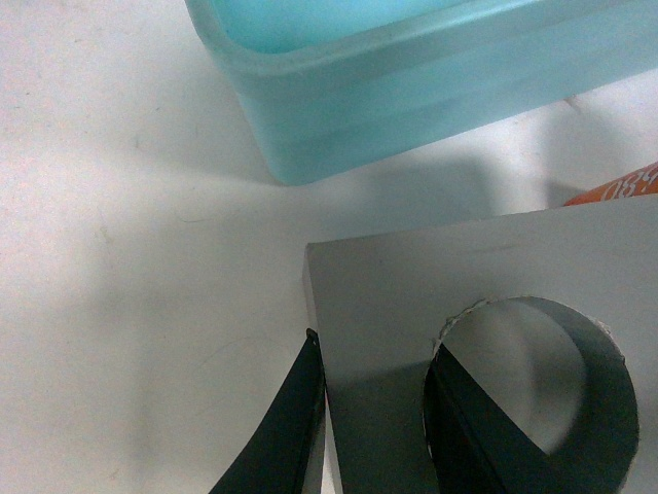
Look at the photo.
### Need depth of point 58,180 from the camera.
About 0.170 meters

### what depth is point 657,365 at
About 0.089 meters

### Depth estimate for point 174,106, please.
About 0.179 meters

